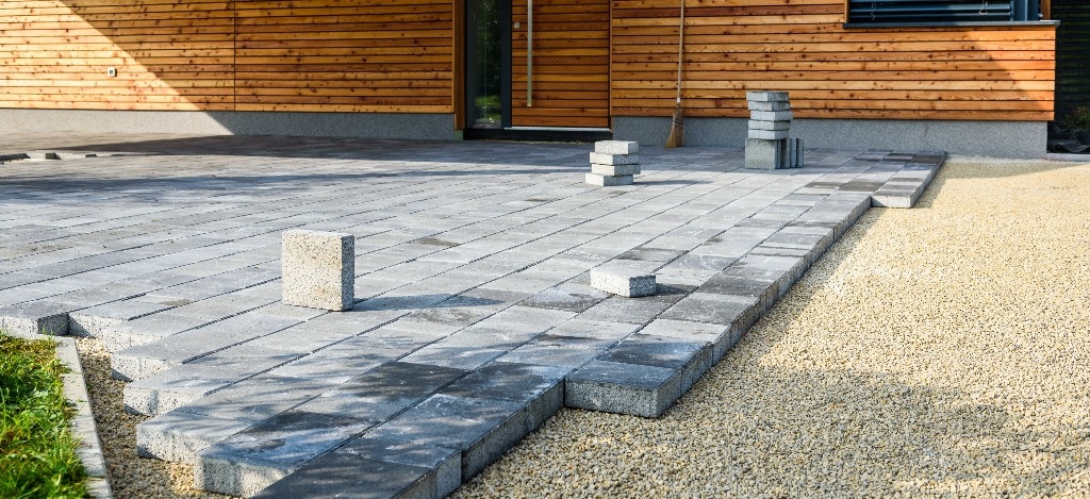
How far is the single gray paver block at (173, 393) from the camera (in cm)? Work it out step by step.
Edges: (125, 408), (236, 369)
Real size ≈ 34.5 cm
Size in the image = √((236 − 125)² + (408 − 369)²) = 118 px
Focal length ≈ 1150 px
Depth = focal length × real size ÷ size in the image = 1150 × 34.5 ÷ 118 = 336.2 cm
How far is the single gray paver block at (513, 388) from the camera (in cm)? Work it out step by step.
Edges: (442, 391), (563, 404)
Real size ≈ 36.6 cm
Size in the image = √((563 − 442)² + (404 − 391)²) = 122 px
Depth = focal length × real size ÷ size in the image = 1150 × 36.6 ÷ 122 = 345.0 cm
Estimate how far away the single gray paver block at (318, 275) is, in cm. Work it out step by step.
Edges: (318, 230), (318, 309)
Real size ≈ 30.4 cm
Size in the image = 309 − 230 = 79 px
Depth = focal length × real size ÷ size in the image = 1150 × 30.4 ÷ 79 = 442.5 cm
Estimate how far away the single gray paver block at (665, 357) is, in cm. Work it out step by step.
Edges: (599, 359), (712, 353)
Real size ≈ 38.3 cm
Size in the image = √((712 − 599)² + (359 − 353)²) = 113 px
Depth = focal length × real size ÷ size in the image = 1150 × 38.3 ÷ 113 = 389.8 cm
